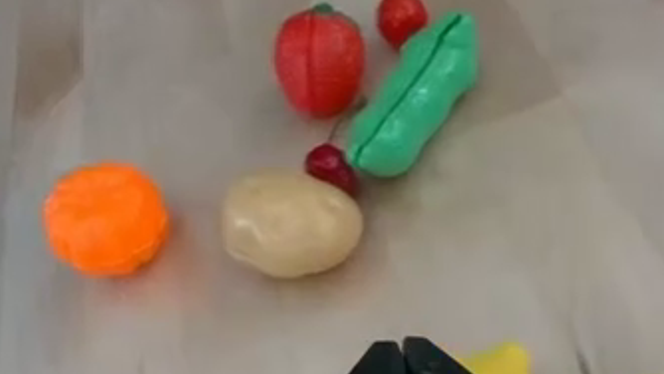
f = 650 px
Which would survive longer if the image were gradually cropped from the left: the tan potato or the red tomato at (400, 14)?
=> The red tomato
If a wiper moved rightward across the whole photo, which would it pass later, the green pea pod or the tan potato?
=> The green pea pod
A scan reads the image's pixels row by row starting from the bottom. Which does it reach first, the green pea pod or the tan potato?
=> The tan potato
